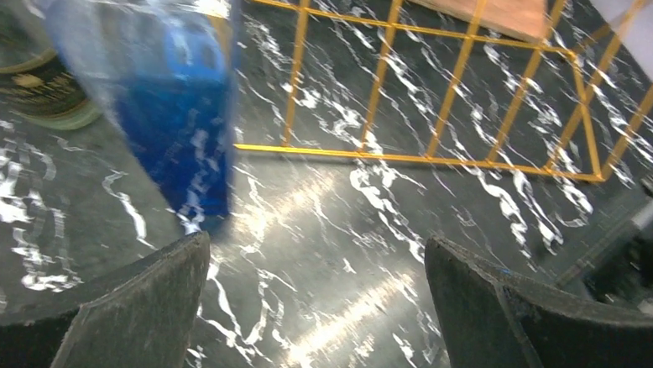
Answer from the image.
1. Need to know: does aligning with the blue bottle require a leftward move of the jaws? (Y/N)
Y
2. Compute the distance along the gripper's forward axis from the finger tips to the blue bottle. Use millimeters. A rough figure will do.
36 millimeters
